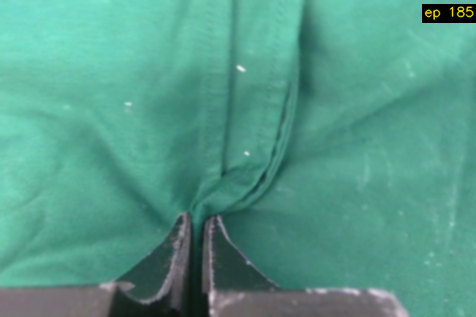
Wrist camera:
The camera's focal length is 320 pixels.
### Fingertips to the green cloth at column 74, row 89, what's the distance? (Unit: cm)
8.3

